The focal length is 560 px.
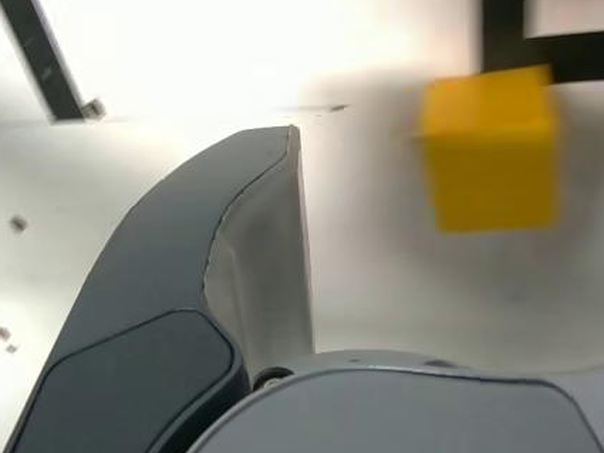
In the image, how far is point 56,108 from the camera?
0.249 metres

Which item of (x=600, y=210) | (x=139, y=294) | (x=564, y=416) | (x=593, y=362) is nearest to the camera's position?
(x=564, y=416)

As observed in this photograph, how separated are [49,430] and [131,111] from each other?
0.645ft

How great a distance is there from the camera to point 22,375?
414 mm

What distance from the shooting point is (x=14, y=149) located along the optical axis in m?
0.271

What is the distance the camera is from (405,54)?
19.7 centimetres

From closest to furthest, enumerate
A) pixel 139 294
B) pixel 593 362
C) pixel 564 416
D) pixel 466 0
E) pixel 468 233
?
1. pixel 564 416
2. pixel 139 294
3. pixel 466 0
4. pixel 468 233
5. pixel 593 362

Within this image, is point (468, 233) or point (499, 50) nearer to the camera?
point (499, 50)

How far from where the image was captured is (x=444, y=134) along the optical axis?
0.171 m

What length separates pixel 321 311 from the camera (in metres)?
0.293

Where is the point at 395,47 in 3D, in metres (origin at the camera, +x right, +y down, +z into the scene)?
(0.034, -0.065, 0.197)

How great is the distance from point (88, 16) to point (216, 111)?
6.3 cm

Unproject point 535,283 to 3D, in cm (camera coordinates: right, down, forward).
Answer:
(10.4, 2.5, 25.0)

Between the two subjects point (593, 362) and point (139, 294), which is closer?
point (139, 294)

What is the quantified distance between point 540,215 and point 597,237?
6.4 centimetres

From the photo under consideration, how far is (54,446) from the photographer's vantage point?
2.48 inches

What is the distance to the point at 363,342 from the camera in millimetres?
302

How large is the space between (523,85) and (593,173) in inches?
2.14

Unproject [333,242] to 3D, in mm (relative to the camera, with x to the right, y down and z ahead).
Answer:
(15, 7, 262)

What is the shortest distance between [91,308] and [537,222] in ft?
0.494

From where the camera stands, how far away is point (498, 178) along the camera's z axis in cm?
17.5

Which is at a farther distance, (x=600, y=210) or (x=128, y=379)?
(x=600, y=210)

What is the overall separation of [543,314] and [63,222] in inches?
9.71
